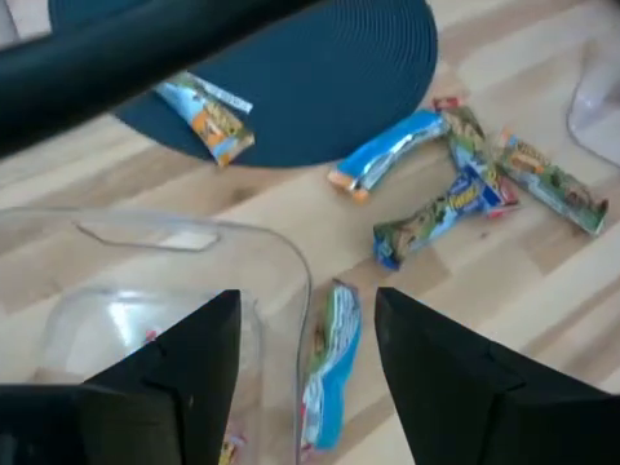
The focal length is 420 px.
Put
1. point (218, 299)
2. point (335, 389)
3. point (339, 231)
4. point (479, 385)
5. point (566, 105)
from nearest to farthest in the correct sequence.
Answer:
point (479, 385), point (218, 299), point (335, 389), point (339, 231), point (566, 105)

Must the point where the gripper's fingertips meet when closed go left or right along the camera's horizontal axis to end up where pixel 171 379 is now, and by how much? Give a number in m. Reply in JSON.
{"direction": "left", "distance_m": 0.021}

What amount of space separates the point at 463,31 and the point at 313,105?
214mm

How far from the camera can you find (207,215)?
0.33 meters

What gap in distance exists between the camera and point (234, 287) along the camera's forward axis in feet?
1.01

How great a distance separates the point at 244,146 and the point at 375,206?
0.12 meters

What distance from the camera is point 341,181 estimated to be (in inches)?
14.06

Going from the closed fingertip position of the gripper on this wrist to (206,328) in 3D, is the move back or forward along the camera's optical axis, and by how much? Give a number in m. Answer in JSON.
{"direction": "back", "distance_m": 0.031}

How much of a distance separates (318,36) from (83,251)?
0.30 m

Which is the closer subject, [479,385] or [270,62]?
[479,385]

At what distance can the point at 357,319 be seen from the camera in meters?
0.30

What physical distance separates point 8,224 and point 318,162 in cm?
24.7

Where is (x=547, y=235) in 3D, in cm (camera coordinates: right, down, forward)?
(21.4, 0.3, 39.7)

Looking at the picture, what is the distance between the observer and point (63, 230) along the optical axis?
11.55 inches

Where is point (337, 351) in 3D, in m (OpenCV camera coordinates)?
(0.018, 0.081, 0.285)

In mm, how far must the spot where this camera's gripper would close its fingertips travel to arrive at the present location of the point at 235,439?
205

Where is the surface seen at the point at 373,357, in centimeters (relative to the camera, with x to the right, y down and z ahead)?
(4.7, 9.3, 31.6)

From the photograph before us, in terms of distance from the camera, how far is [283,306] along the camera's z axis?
1.027ft

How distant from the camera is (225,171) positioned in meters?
0.34

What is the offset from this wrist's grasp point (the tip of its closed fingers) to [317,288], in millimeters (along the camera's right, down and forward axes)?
(5, 23, 215)

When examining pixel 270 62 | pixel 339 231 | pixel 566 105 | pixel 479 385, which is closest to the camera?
pixel 479 385

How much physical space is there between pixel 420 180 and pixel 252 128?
0.16 meters

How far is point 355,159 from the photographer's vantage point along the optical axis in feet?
1.18

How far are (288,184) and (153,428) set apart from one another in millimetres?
311

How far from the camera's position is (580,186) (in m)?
0.40

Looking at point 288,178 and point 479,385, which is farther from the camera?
point 288,178

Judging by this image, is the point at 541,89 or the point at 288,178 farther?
the point at 541,89
